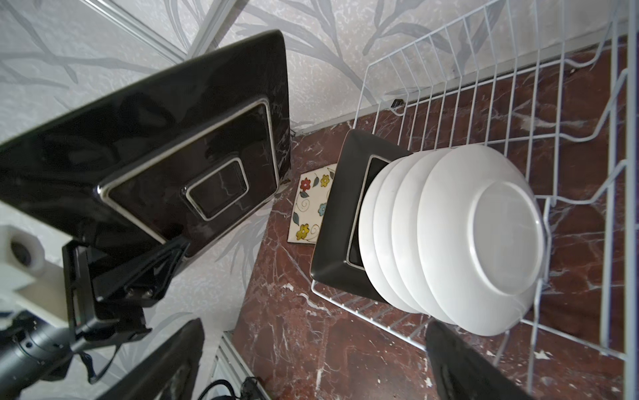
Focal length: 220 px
how much further back is pixel [270, 303] compared to pixel [537, 215]
1. 16 inches
2. 7 inches
3. 2 inches
4. 3 inches
Answer: 1
Report the point-to-point distance between the cream flowered plate at [311, 204] and pixel [537, 215].
1. 18 inches
2. 3 inches
3. 6 inches
4. 10 inches
Answer: 1
What's farther from the viewpoint: the cream flowered plate at [311, 204] or pixel [281, 187]?
1. the cream flowered plate at [311, 204]
2. pixel [281, 187]
Answer: 1
For the log: distance between pixel [127, 364] and pixel [370, 312]?
1. 17 inches
2. 27 inches
Answer: 2
Estimate how far from the lens pixel [121, 133] is.
1. 4 inches
2. 6 inches
3. 2 inches
4. 3 inches
Answer: 2
Quick one: depth of pixel [127, 364]?
1. 51 inches
2. 12 inches
3. 6 inches
4. 25 inches
Answer: 4
If you measured from the camera, would pixel [370, 312] or pixel [184, 374] be closer?
1. pixel [184, 374]
2. pixel [370, 312]
Answer: 1
